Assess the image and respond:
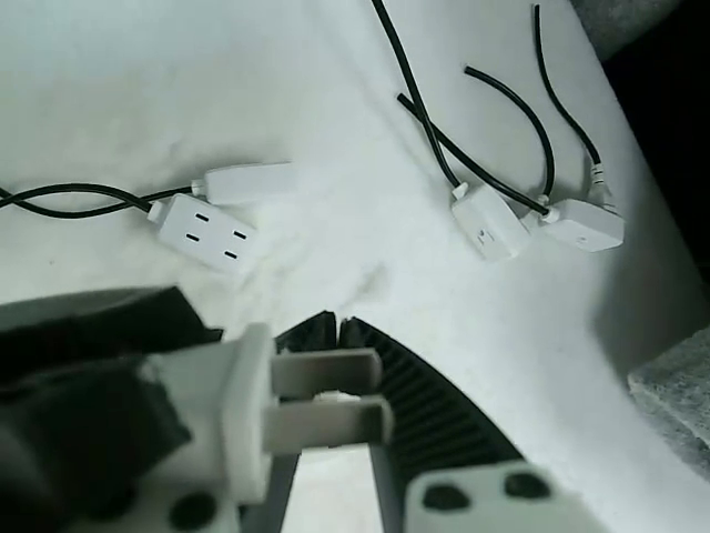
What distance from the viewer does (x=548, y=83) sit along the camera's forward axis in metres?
0.367

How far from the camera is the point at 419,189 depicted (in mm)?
330

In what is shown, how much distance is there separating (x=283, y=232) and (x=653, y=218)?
0.915 feet

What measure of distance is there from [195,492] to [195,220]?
233 millimetres

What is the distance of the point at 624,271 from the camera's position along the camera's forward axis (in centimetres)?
36.4

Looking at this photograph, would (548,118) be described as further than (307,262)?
Yes

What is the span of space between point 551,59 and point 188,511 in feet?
1.296

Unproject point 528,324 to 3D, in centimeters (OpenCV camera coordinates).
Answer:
(11.1, 3.9, 33.7)

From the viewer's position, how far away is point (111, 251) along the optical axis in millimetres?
274

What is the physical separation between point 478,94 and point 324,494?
27.9 cm

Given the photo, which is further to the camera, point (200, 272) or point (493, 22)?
point (493, 22)

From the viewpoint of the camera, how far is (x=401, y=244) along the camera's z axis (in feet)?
1.050

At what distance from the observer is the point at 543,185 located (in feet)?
1.168

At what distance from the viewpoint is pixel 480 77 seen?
1.157 feet

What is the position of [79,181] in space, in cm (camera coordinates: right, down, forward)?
(-15.6, -4.7, 27.5)

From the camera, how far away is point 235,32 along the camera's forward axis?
1.025ft

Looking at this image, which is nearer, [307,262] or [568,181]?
[307,262]
